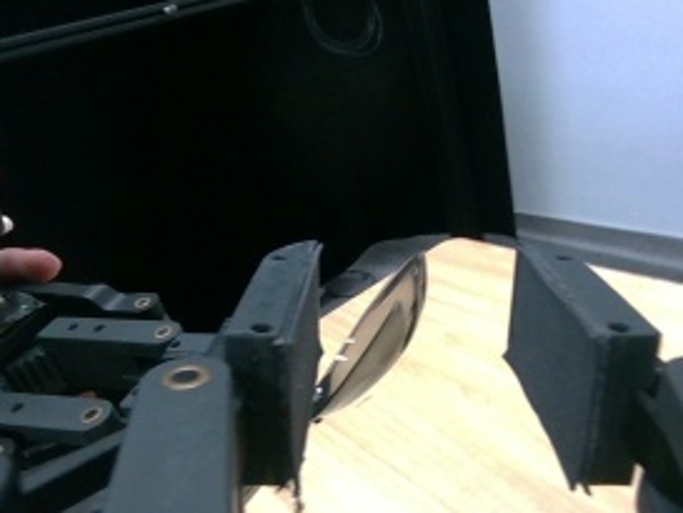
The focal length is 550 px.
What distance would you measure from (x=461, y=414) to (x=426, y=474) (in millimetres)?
67

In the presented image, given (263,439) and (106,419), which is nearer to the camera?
(263,439)

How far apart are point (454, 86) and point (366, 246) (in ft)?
2.024

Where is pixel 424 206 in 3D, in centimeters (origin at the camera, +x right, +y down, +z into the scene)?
(30.7, -18.5, 199.1)

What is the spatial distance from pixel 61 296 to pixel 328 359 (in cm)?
43.4

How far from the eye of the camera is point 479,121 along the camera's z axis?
169.3 centimetres

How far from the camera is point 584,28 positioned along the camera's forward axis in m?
1.537

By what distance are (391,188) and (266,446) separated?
6.175 ft

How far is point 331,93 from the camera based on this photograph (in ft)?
5.650

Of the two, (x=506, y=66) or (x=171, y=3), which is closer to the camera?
(x=171, y=3)

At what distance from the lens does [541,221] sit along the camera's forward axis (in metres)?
1.965

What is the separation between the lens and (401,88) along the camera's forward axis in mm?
1848

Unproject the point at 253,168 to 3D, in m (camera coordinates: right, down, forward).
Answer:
(-0.257, -0.261, 1.635)

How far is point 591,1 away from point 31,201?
1.564m

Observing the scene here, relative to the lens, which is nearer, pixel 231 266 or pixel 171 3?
pixel 171 3

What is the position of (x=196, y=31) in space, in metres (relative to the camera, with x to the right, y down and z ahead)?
(-0.381, -0.597, 1.451)

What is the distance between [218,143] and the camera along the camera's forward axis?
5.100ft

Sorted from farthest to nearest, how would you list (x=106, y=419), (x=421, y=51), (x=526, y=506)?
(x=421, y=51) > (x=526, y=506) > (x=106, y=419)

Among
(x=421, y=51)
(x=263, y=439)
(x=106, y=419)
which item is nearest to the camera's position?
(x=263, y=439)

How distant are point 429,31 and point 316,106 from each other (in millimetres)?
409

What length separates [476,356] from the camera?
0.518 meters

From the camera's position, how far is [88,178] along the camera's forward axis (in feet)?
4.527

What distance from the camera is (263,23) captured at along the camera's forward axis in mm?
1553
